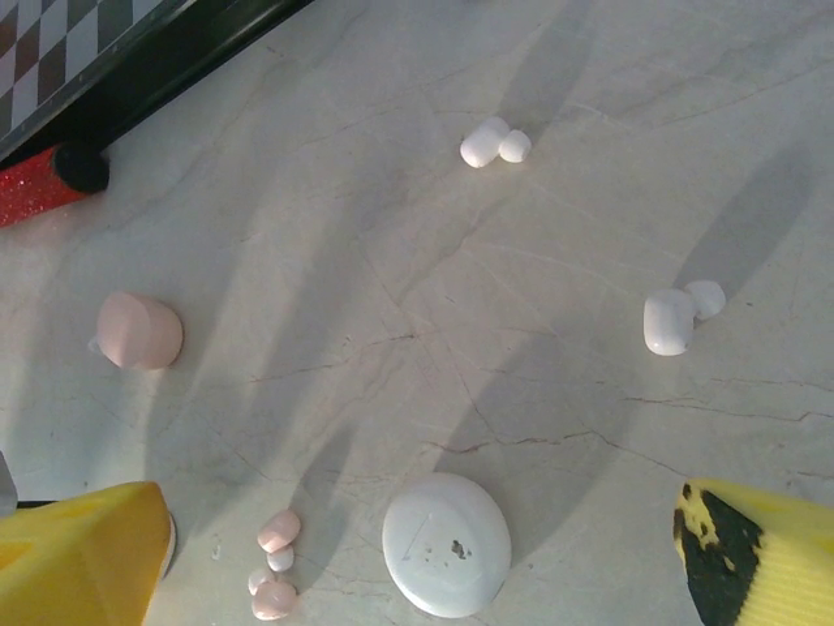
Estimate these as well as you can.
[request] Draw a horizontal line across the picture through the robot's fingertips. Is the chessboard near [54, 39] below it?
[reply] No.
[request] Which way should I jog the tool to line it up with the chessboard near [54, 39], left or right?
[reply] Left.
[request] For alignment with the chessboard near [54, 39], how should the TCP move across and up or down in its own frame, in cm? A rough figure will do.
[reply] Left: 26 cm, then up: 9 cm.
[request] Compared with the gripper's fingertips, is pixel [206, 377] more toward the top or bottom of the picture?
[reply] Top.
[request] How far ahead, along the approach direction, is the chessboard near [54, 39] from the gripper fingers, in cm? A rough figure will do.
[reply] Roughly 35 cm.
